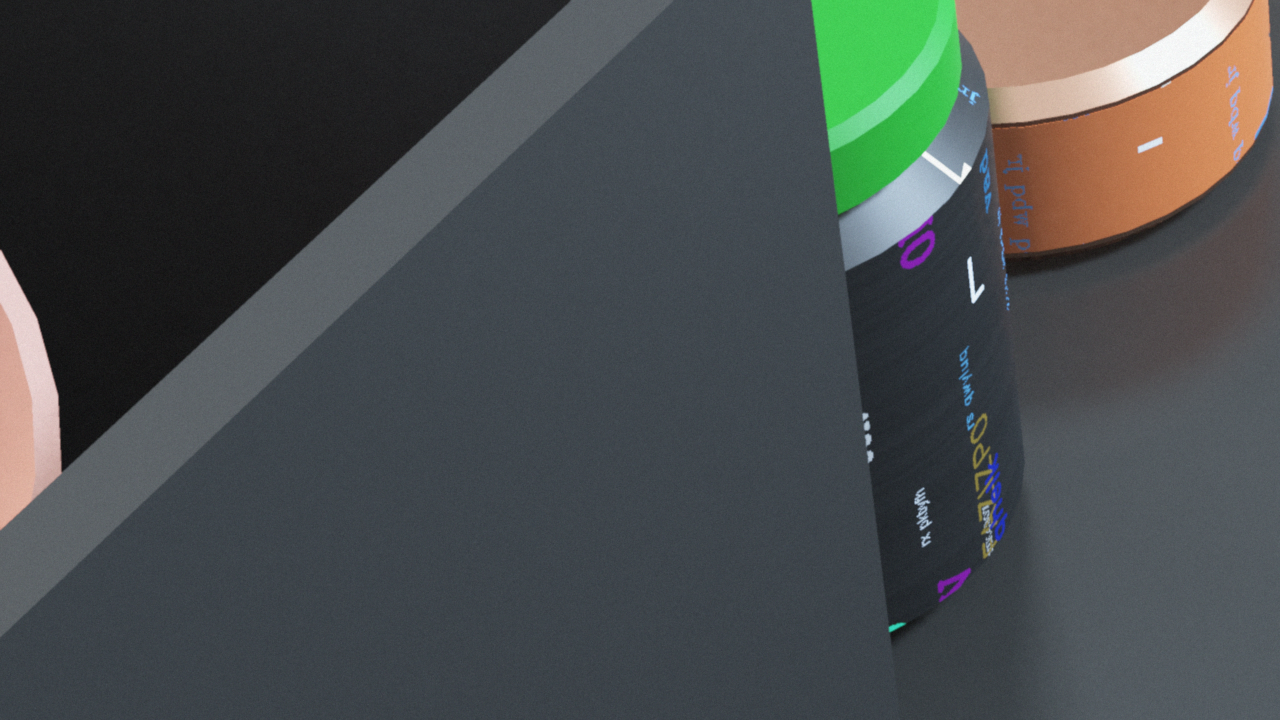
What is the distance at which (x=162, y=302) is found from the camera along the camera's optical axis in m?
0.757

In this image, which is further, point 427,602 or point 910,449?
point 910,449

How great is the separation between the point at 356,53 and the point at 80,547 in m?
0.146

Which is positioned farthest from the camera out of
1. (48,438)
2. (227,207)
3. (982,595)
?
(982,595)

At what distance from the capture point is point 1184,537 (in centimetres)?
79.8

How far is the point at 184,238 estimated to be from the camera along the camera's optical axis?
0.744 meters

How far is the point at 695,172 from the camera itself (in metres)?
0.643

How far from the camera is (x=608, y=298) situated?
63.5 cm

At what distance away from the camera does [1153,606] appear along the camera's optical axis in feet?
2.583

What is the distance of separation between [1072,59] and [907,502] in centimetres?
9.9

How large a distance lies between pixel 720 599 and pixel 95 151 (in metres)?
0.123

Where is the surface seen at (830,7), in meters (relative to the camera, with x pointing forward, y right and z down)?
(0.752, 0.027, -0.050)

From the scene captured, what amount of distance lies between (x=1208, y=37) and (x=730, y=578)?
19.4 centimetres

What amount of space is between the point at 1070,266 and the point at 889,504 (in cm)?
9.7

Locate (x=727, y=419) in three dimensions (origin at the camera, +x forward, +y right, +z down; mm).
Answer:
(667, 11, 7)

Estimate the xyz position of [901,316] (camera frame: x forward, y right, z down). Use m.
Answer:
(0.749, 0.037, -0.006)

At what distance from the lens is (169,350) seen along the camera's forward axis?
30.03 inches

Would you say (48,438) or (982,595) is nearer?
(48,438)

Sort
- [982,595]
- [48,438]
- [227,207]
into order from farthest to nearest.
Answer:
1. [982,595]
2. [227,207]
3. [48,438]

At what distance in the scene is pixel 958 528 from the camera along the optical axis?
78.1cm

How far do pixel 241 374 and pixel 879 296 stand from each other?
0.586 feet

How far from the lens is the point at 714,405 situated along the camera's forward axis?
66.4cm

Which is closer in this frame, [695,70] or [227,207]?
[695,70]
